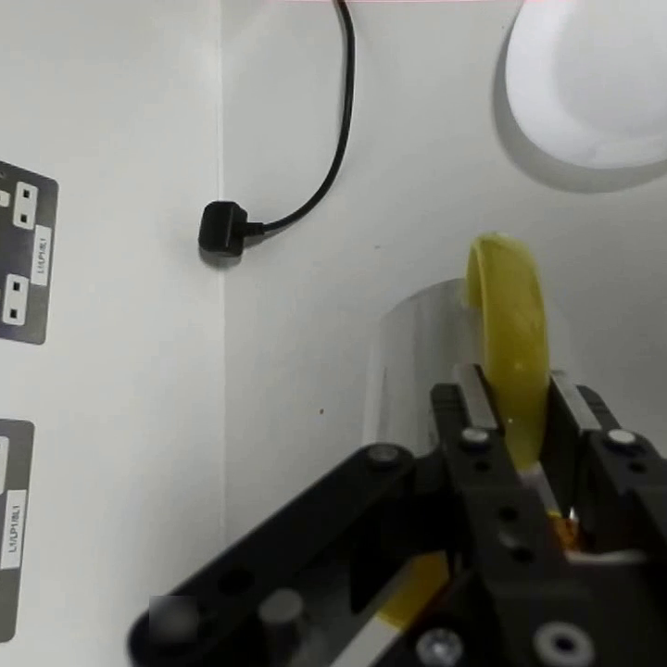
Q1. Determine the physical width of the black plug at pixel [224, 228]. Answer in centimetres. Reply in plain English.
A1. Just about 4.8 centimeters.

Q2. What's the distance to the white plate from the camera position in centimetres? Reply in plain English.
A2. Roughly 39.1 centimeters.

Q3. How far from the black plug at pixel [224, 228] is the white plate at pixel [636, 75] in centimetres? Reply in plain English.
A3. 36.7 centimeters or so.

